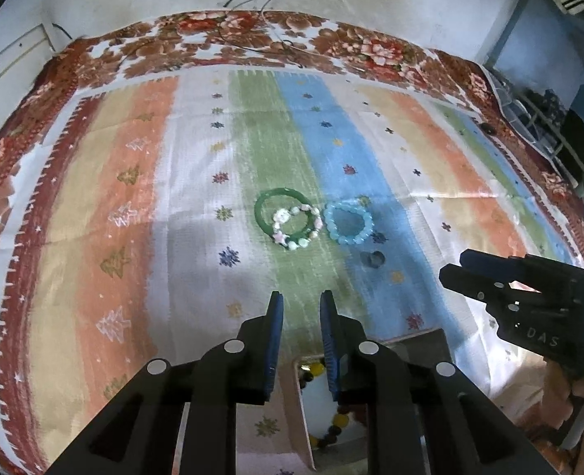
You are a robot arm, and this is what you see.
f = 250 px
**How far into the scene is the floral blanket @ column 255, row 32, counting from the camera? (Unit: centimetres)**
approximately 64.0 centimeters

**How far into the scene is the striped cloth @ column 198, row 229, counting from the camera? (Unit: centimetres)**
approximately 27.8 centimeters

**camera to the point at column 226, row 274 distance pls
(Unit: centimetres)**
approximately 25.8 centimeters

